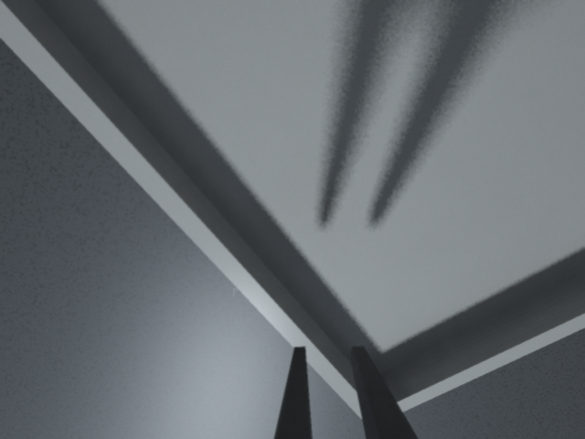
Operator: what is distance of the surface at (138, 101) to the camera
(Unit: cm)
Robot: That's 10.9 centimetres.
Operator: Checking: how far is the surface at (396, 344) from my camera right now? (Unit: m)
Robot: It's about 0.153 metres away.
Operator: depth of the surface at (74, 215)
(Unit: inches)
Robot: It's about 5.0 inches away.
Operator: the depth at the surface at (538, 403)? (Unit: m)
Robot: Around 0.176 metres.
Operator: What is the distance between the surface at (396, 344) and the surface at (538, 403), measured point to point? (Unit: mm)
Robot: Just about 103 millimetres.
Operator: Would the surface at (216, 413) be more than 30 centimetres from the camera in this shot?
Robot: No.
